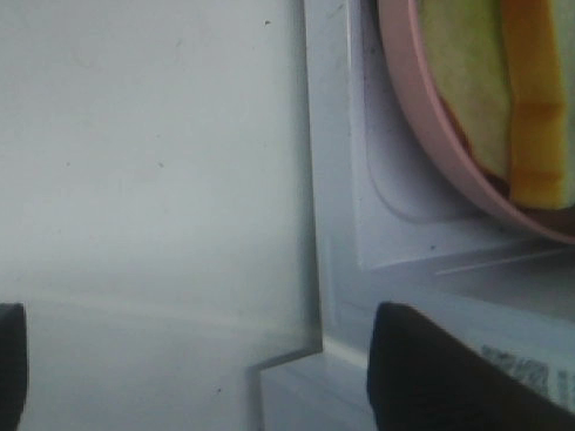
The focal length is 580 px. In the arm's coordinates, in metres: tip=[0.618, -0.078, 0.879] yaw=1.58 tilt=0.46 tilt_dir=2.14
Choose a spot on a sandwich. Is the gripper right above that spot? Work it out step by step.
Sandwich: pixel (485, 51)
Spot straight below the gripper: (69, 231)
Offset right in the image ≈ 0.147 m
Offset up in the image ≈ 0.073 m
Image right, in the arm's axes = (cos(yaw), sin(yaw)) = (cos(1.58), sin(1.58)) = (-0.009, 1.000)
Image up, in the arm's axes = (-sin(yaw), cos(yaw)) = (-1.000, -0.009)
Move = offset right × image right + offset up × image up = 0.147 × (-0.009, 1.000) + 0.073 × (-1.000, -0.009) = (-0.074, 0.146) m
New position = tip + move = (0.618, -0.078) + (-0.074, 0.146) = (0.544, 0.068) m
Length of the move = √((-0.074)² + 0.146²) = 0.164 m
Lined up (within 0.02 m)? 0.164 ≥ 0.02, so no
